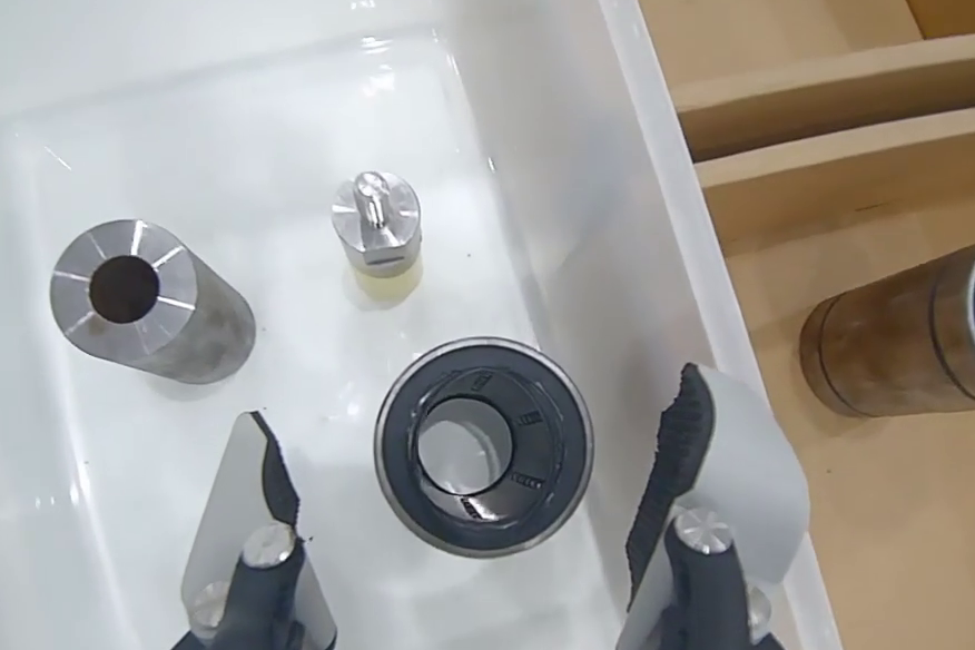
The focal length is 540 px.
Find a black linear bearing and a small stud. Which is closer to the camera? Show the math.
Black linear bearing: at (426, 493), depth ≈ 12.3 cm
Small stud: at (374, 224), depth ≈ 14.9 cm
Comparison: 12.3 < 14.9
Closer to the camera: black linear bearing
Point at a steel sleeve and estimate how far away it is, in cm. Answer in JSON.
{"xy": [151, 314], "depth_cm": 13.6}
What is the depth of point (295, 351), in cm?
19.1
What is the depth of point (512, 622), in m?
0.193
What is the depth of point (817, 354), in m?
0.204
